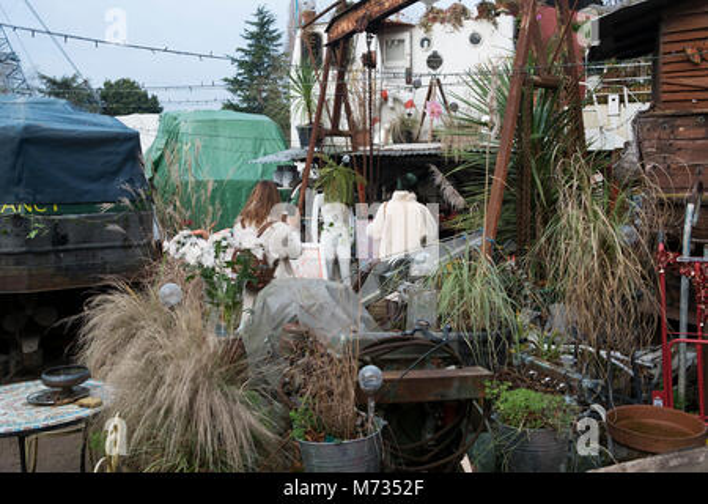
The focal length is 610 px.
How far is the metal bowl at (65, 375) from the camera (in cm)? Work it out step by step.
Opposite edges: (41, 381), (90, 372)
Actual size ≈ 27.9 cm
Size in pixels = √((90 − 41)² + (381 − 372)²) = 50 px
Depth = focal length × actual size ÷ size in pixels = 610 × 27.9 ÷ 50 = 340.4 cm
